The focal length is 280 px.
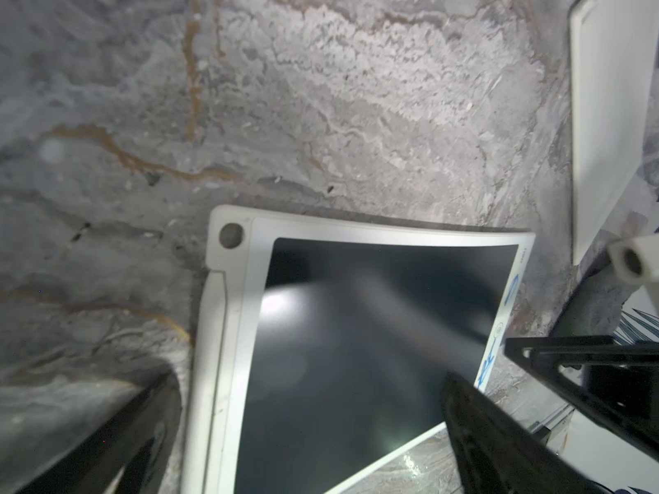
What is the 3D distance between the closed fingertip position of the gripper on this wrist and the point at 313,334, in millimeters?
26

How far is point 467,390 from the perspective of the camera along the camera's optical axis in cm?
8.8

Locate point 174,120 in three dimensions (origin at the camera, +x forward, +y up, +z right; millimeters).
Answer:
(69, 31, -41)

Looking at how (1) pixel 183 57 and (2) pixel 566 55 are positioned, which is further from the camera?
(2) pixel 566 55

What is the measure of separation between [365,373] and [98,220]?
0.133 meters

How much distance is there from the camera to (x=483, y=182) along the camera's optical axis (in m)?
0.162

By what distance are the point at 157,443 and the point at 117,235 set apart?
0.061 m

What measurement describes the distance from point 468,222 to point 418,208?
0.047 meters

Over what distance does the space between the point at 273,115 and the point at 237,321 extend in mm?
66

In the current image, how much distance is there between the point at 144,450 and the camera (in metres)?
0.081

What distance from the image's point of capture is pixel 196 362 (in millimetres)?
94

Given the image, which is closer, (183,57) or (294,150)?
(183,57)

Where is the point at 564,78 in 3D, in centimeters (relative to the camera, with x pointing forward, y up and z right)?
(17.9, 9.8, 14.5)

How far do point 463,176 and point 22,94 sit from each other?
6.51 inches

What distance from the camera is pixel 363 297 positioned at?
0.131 m

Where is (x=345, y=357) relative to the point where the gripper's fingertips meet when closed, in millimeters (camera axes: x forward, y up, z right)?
(40, -3, 14)

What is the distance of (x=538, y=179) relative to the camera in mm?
199

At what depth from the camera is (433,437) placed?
0.753ft

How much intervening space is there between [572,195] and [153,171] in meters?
0.302

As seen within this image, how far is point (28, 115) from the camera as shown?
0.054 metres

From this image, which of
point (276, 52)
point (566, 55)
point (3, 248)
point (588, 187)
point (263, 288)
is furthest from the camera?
point (588, 187)

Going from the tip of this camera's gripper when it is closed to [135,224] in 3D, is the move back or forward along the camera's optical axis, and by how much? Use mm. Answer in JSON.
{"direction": "back", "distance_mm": 25}

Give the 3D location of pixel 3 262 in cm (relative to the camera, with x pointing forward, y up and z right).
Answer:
(5.9, -0.3, -7.5)

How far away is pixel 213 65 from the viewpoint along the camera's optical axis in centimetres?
7.1

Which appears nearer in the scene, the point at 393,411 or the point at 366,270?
the point at 366,270

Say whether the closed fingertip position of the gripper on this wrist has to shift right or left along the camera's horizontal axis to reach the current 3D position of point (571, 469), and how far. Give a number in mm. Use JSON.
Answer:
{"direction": "right", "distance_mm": 57}

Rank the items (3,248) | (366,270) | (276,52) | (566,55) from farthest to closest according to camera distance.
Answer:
(566,55) > (366,270) > (276,52) > (3,248)
